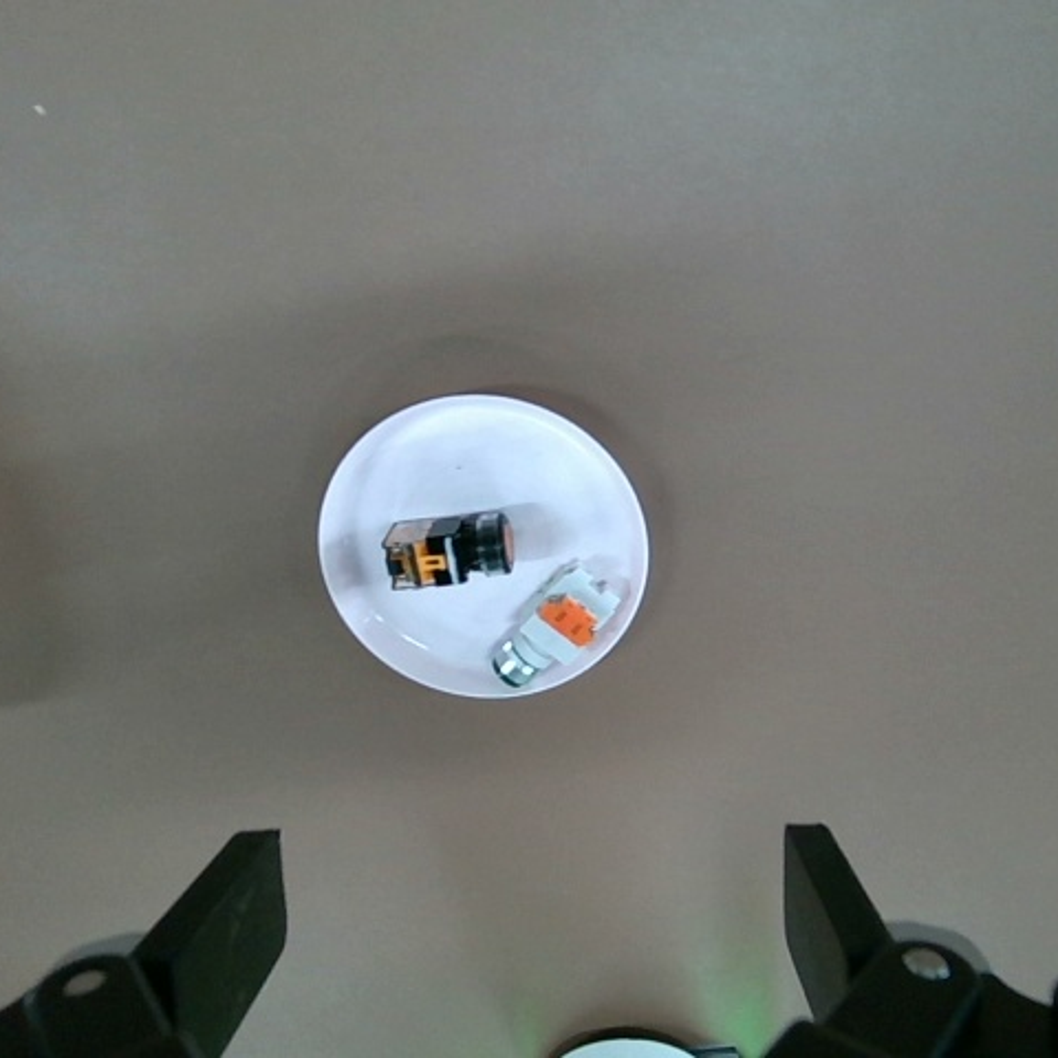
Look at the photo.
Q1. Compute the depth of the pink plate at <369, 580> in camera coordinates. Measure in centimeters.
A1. Roughly 50 centimeters from the viewpoint.

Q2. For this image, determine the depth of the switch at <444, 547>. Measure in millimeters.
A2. About 457 millimeters.

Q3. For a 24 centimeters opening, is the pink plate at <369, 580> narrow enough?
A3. Yes

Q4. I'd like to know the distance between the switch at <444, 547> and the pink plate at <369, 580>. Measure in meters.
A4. Looks like 0.07 meters.

